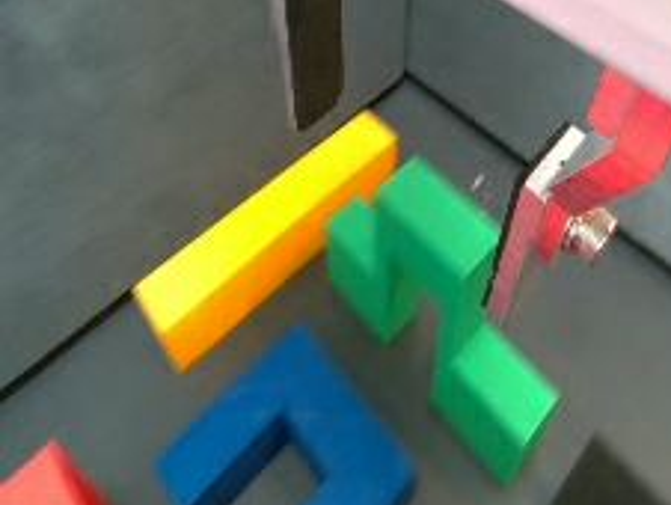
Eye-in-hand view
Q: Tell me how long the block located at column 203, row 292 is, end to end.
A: Approximately 20.0 cm
